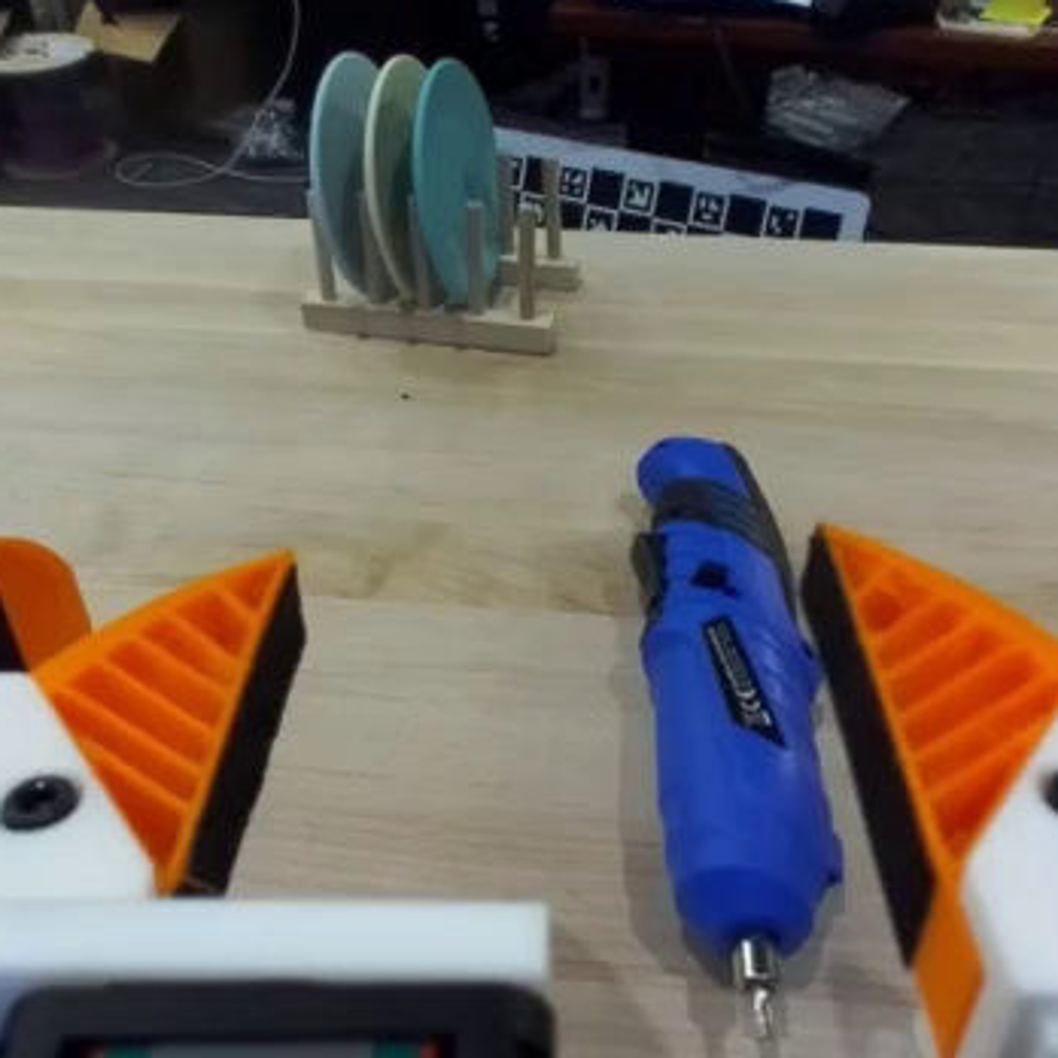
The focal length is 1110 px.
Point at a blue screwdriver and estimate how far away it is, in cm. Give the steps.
Location: (722, 649)
Edges: (657, 745), (808, 727)
Size in pixels = sqrt((808 - 657)**2 + (745 - 727)**2) = 152 px
Actual size ~ 4.3 cm
Distance from the camera = focal length * actual size / size in pixels = 1110 * 4.3 / 152 = 31.4 cm
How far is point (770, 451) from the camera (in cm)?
48.5
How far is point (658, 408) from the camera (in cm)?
51.0
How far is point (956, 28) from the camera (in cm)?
134.5
